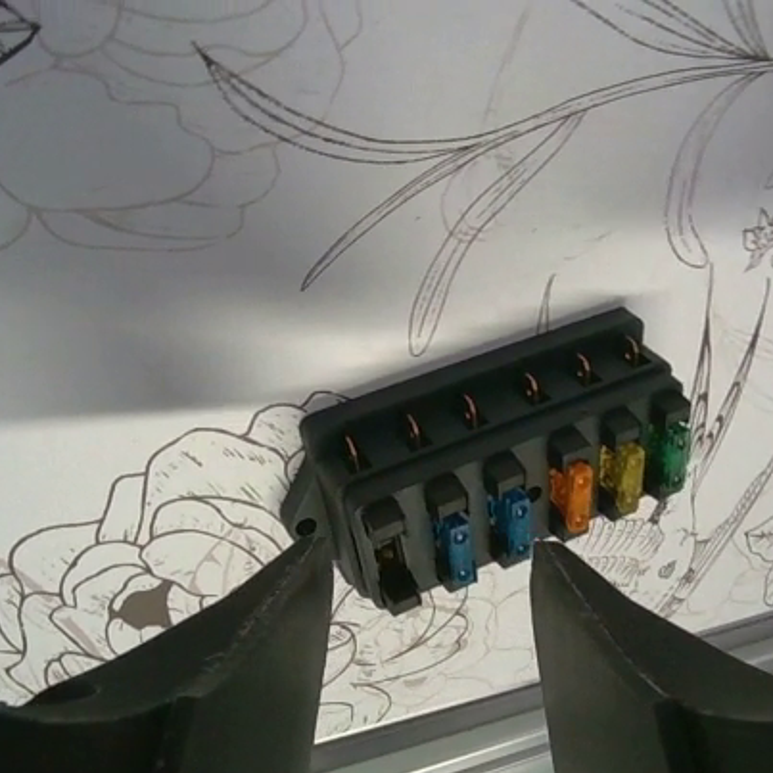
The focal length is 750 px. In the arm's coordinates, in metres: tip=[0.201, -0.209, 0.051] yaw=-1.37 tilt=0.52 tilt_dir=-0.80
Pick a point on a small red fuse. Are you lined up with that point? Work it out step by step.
Small red fuse: at (576, 484)
Spot straight below the gripper: (369, 498)
Error right in the picture: about 0.049 m
Error up in the picture: about -0.006 m
Picture right, in the arm's axes = (cos(yaw), sin(yaw)) = (cos(-1.37), sin(-1.37)) = (0.199, -0.980)
Picture up, in the arm's axes = (-sin(yaw), cos(yaw)) = (0.980, 0.199)
Move = error right * picture right + error up * picture up = 0.049 * (0.199, -0.980) + (-0.006) * (0.980, 0.199) = (0.004, -0.049) m
Target = tip + move = (0.201, -0.209) + (0.004, -0.049) = (0.205, -0.258) m
Distance to move = sqrt(0.004^2 + (-0.049)^2) = 0.049 m
Lined up (within 0.02 m)? 0.049 >= 0.02, so no
